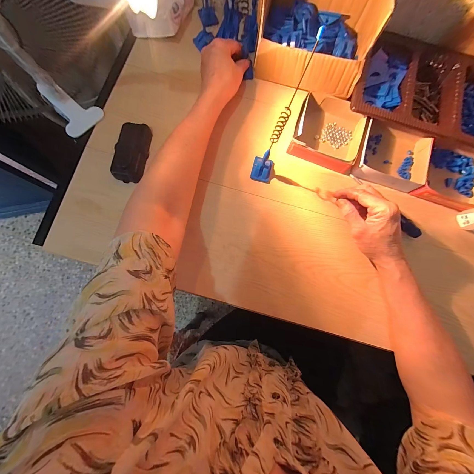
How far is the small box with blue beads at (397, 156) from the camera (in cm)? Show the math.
Endpoints: (362, 148), (428, 170)
Physical size ~ 13.0 cm
Size in the image = sqrt((428 - 362)**2 + (170 - 148)**2) = 70 px
Focal length ~ 210 px
Depth = focal length * physical size / size in the image = 210 * 13.0 / 70 = 39.0 cm
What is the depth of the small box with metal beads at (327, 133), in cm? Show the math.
Endpoints: (298, 116), (364, 141)
Physical size ~ 13.1 cm
Size in the image = sqrt((364 - 298)**2 + (141 - 116)**2) = 71 px
Depth = focal length * physical size / size in the image = 210 * 13.1 / 71 = 38.7 cm
